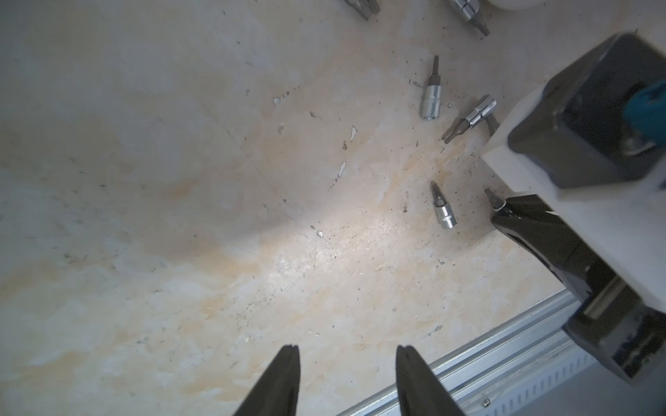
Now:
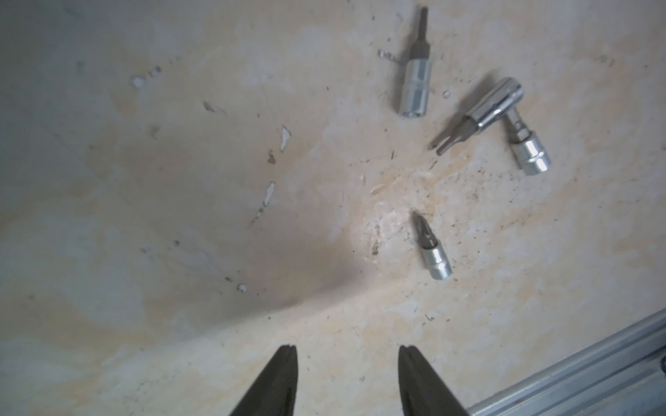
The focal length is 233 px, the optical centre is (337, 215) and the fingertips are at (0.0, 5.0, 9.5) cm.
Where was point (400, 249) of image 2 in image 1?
[421, 208]
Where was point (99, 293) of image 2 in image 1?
[234, 234]
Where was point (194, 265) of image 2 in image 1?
[293, 216]
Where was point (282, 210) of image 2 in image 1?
[349, 180]
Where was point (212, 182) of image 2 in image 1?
[309, 161]
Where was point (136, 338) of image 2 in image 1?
[251, 268]
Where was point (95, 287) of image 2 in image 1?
[233, 229]
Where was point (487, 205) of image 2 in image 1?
[478, 178]
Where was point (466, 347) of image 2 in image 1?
[467, 288]
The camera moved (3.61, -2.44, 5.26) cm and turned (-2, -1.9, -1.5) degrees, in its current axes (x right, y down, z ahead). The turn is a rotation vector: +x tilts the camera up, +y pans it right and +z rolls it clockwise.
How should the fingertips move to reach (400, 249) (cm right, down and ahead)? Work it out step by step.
Match in image 1: (421, 208)
Lens distortion: small
With the camera's turn undone = (421, 208) rotated by (2, 1.9, 1.5) degrees = (430, 202)
Shift in y = 202 - 249 = -47 px
Pixels from centre = 202 - 215 = -13 px
Depth = (focal length * move down - pixels from centre * move ahead) / shift = (233 * (-2.44) - (-13) * 5.26) / (-47) = (-568.52 - (-68.38)) / (-47) = -500.14 / (-47) = 10.6 cm
Right of the camera = (x - centre x) * depth / focal length = (400 - 337) * 10.6 / 233 = 2.9 cm
Down from the camera = (y - centre y) * depth / focal length = (249 - 215) * 10.6 / 233 = 1.5 cm
Offset = (right, down, depth) - fingertips = (2.9, 1.5, 10.6) - (0.0, 5.0, 9.5) = (2.9, -3.5, 1.1) cm
Between the fingers? no
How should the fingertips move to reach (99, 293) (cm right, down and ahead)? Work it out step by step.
Match in image 1: (234, 234)
Lens distortion: small
With the camera's turn undone = (234, 234) rotated by (2, 1.9, 1.5) degrees = (243, 223)
Shift in x = 243 - 99 = 144 px
Pixels from centre = 243 - 337 = -94 px
Depth = (focal length * move right - pixels from centre * move ahead) / shift = (233 * 3.61 - (-94) * 5.26) / 144 = (841.13 - (-494.44)) / 144 = 1335.57 / 144 = 9.3 cm
Right of the camera ~ -9.6 cm
Down from the camera ~ 2.9 cm
Offset = (right, down, depth) - fingertips = (-9.6, 2.9, 9.3) - (0.0, 5.0, 9.5) = (-9.6, -2.1, -0.2) cm
Between the fingers? no
